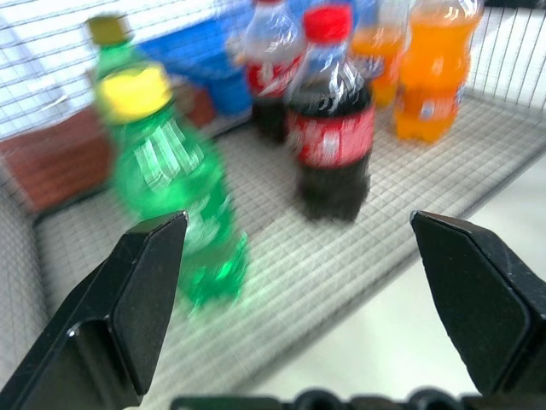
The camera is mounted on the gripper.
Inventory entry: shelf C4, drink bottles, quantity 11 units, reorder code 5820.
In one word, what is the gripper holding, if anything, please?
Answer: Nothing
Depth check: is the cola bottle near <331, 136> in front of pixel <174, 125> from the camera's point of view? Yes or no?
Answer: No.
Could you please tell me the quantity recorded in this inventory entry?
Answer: 11 units
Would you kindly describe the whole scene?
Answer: Several plastic drink bottles stand on a light, textured surface in front of wire mesh. There are blue and brown objects behind them on the left. Two gripper fingers are visible in the lower part of the view.
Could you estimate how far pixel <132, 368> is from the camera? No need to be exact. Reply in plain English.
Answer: The distance from the camera to pixel <132, 368> is 7 cm.
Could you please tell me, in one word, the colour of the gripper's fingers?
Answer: Black
